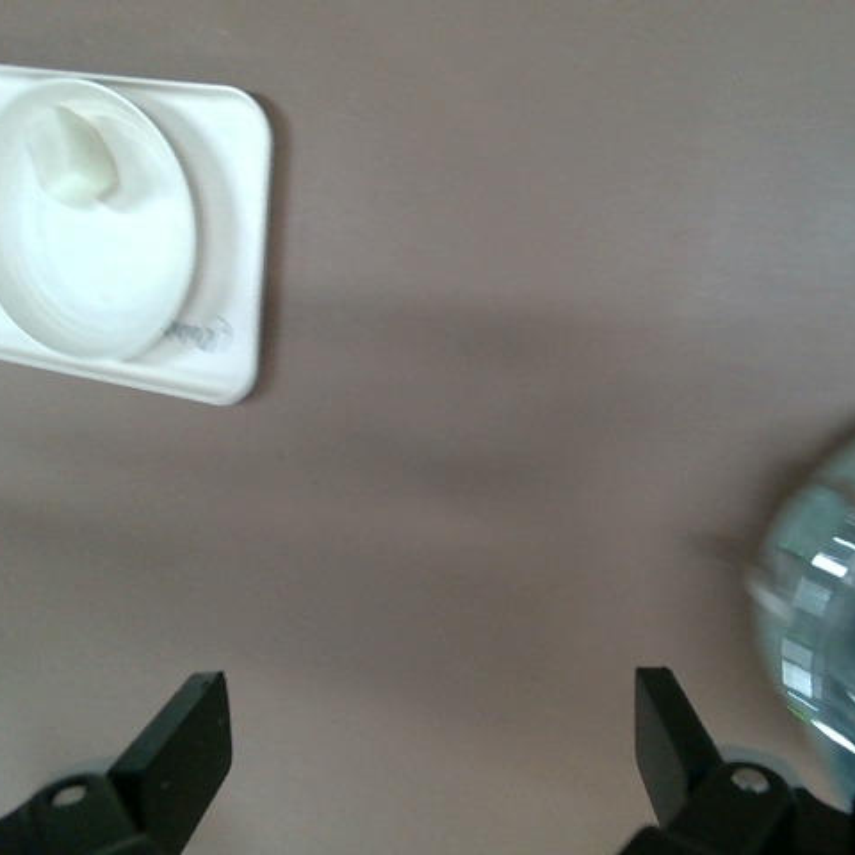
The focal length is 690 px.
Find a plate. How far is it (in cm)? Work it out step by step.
Position in the image: (91, 276)
Edge pixels: (83, 81), (83, 357)
Size in pixels = 357 - 81 = 276 px
True size ≈ 20.2 cm
Distance from the camera = focal length * true size / size in pixels = 690 * 20.2 / 276 = 50.5 cm
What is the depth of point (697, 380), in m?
0.432
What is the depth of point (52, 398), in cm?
56.8
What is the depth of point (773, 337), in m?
0.415
